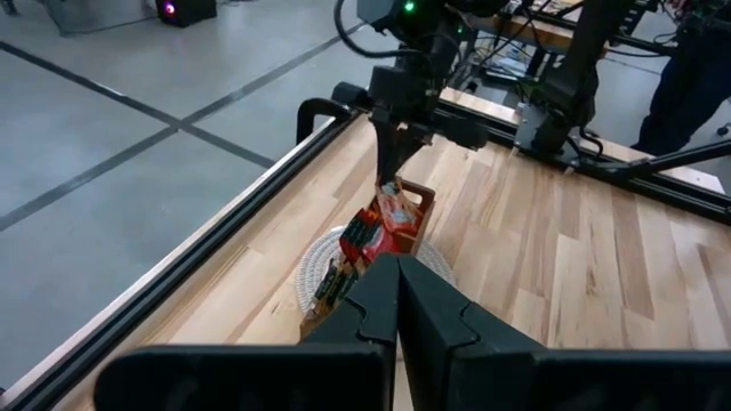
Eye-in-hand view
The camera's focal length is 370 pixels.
Is the surface at (x=424, y=252) in front of the surface at (x=145, y=79), as seen from the camera? -> yes
Who is nearer to the camera, the surface at (x=284, y=340) or the surface at (x=565, y=32)? -> the surface at (x=284, y=340)
Estimate depth: the surface at (x=242, y=206). -> 50.7 cm
